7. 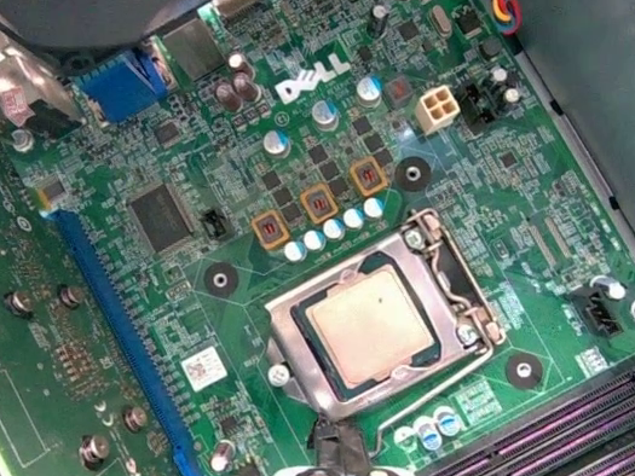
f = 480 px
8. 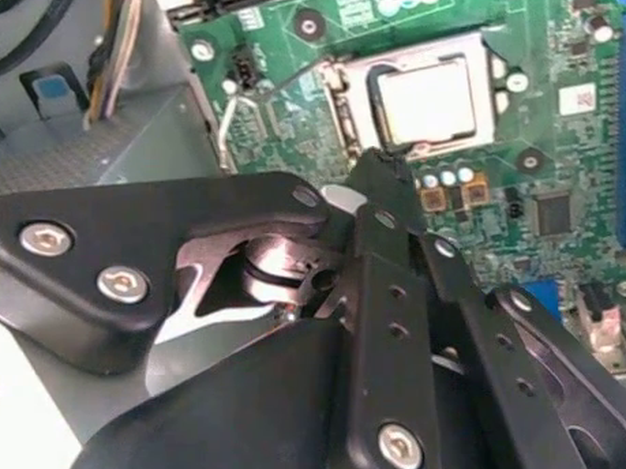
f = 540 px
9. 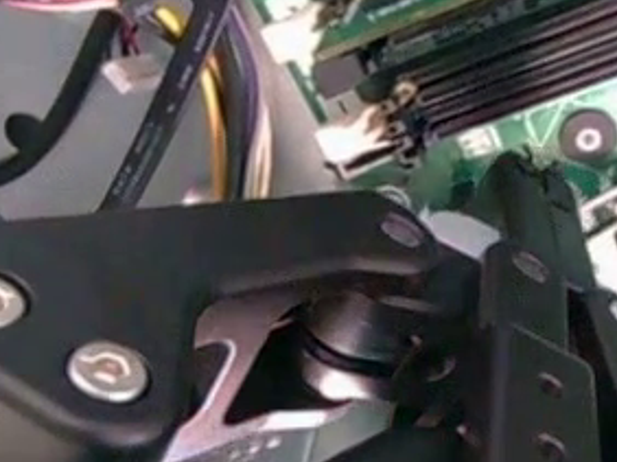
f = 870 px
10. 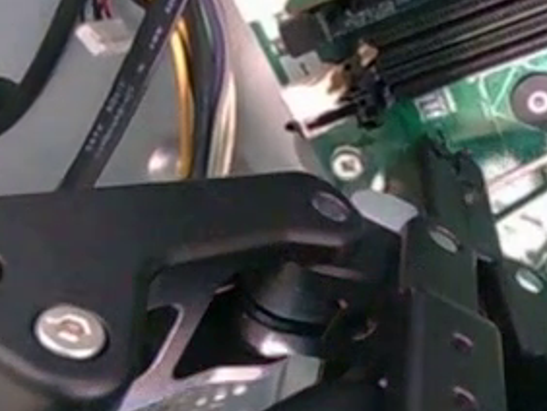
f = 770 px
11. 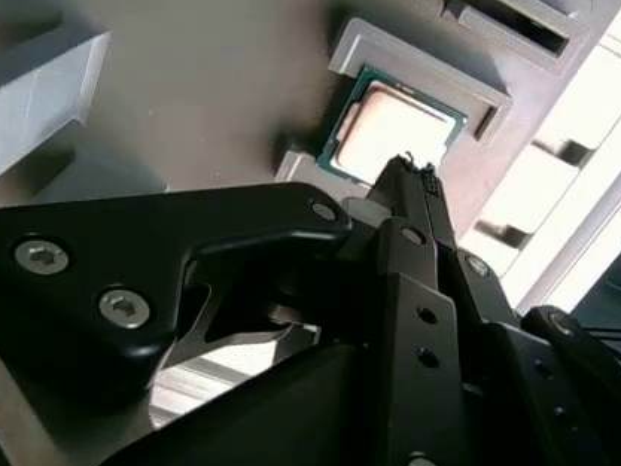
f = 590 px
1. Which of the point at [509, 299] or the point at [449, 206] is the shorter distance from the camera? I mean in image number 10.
The point at [509, 299].
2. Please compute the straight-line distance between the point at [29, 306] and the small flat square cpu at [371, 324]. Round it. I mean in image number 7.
10 centimetres.
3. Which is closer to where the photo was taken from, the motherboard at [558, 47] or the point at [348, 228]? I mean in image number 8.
The point at [348, 228].
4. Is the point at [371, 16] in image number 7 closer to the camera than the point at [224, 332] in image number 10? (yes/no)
No.
